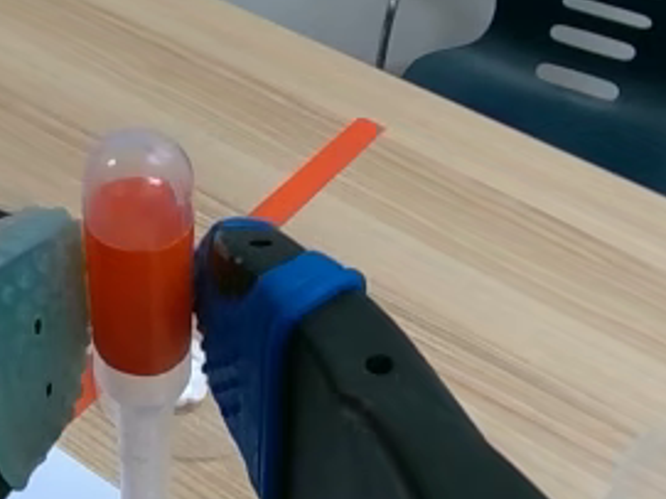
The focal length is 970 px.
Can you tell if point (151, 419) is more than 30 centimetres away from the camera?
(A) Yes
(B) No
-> B
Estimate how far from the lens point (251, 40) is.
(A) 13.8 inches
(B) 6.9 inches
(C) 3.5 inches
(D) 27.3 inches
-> D
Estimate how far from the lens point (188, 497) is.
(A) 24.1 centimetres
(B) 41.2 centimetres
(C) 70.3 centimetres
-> B
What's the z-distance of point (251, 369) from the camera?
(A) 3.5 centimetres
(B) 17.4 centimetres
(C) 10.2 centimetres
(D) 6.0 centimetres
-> C
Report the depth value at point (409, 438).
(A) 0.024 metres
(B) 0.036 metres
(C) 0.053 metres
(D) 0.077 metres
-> D
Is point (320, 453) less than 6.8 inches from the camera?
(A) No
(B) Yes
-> B
